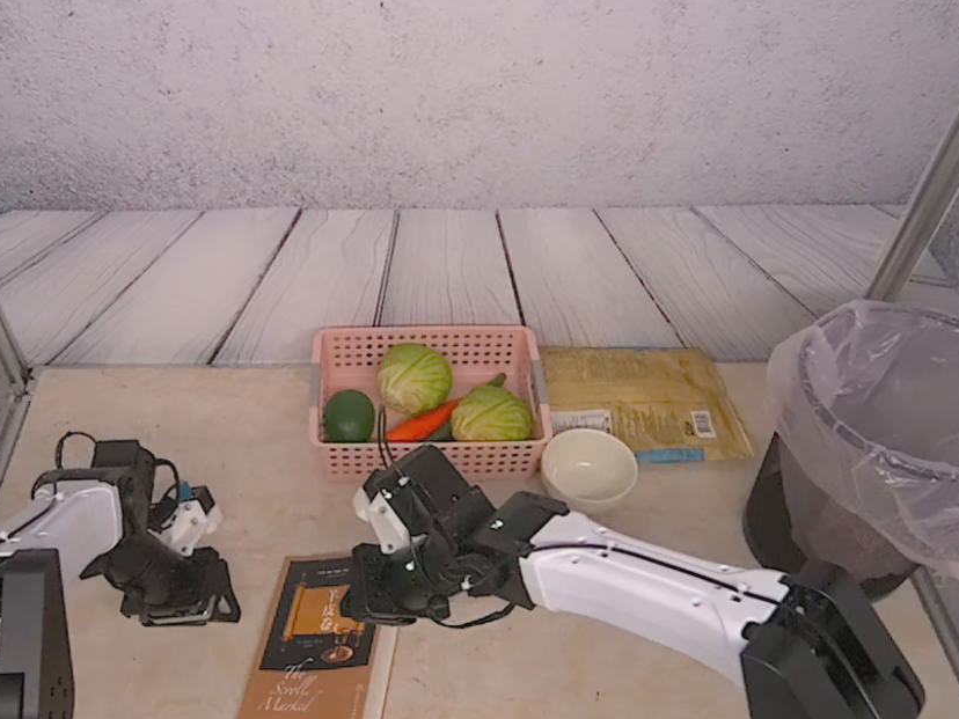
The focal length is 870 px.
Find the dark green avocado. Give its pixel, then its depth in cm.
(348, 416), 112.6 cm
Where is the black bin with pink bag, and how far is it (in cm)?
(902, 433), 95.8 cm
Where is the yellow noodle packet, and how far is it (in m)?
(674, 404), 1.163 m
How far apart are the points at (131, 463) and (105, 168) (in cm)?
40.7
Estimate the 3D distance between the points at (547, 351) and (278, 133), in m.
0.477
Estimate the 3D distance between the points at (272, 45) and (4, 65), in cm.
29.1
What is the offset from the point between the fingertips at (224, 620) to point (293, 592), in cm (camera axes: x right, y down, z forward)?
7.2, -2.3, 3.8
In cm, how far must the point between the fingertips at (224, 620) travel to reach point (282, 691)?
10.4
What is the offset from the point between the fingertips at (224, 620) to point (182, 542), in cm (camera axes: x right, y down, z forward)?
-3.2, -9.2, -6.0
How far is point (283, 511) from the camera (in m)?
1.085
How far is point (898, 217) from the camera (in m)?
1.083
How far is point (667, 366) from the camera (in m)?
1.222
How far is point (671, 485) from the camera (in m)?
1.103
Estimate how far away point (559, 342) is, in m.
1.239
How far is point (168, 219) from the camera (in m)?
1.094
